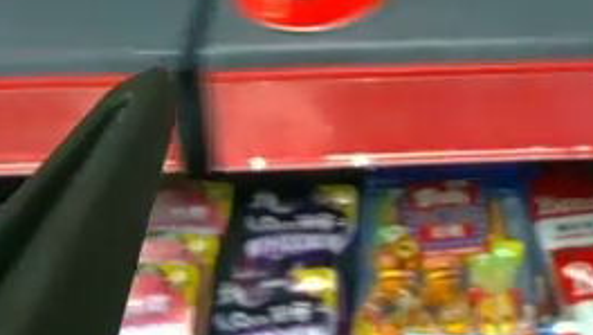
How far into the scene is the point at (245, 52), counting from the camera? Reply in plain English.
The depth is 287 mm.
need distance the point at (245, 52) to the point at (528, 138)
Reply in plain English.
About 115 mm apart.
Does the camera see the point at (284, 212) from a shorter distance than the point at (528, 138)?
no
